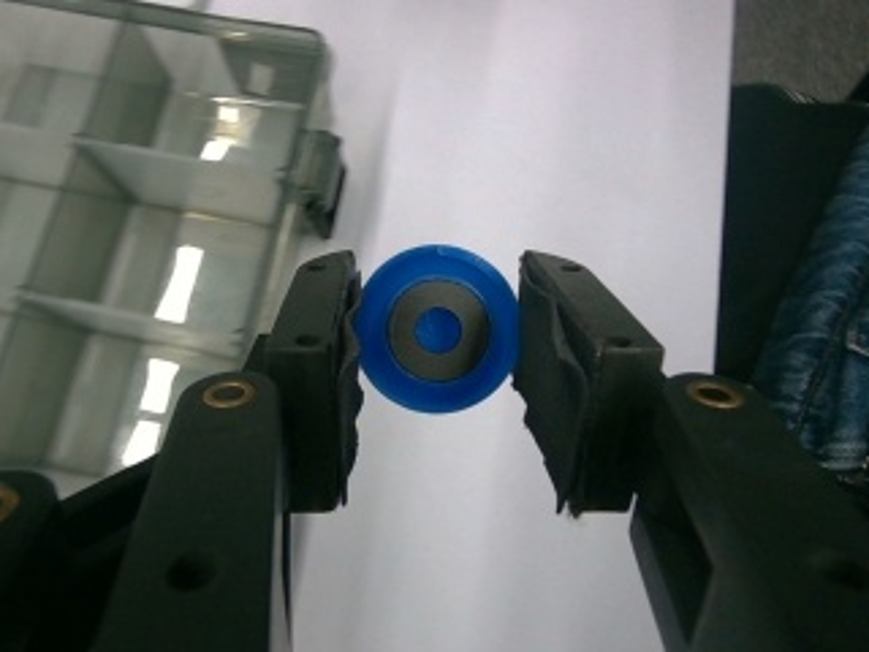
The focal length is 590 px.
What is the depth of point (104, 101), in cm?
17.9
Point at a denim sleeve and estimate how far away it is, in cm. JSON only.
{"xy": [864, 373], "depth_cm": 22.7}
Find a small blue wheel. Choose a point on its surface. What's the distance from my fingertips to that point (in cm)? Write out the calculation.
Where the fingertips would meet: at (453, 359), depth ≈ 11.2 cm
Small blue wheel: at (435, 321), depth ≈ 9.2 cm
Ahead = object depth - fingertip depth = 9.2 - 11.2 = -2.0 cm
Right of the fingertips ≈ -0.5 cm
Down from the fingertips ≈ -0.7 cm
Total distance = √(ahead² + right² + down²) = √((-2.0)² + (-0.5)² + (-0.7)²) = 2.2 cm
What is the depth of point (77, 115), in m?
0.217
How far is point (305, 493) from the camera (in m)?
0.083
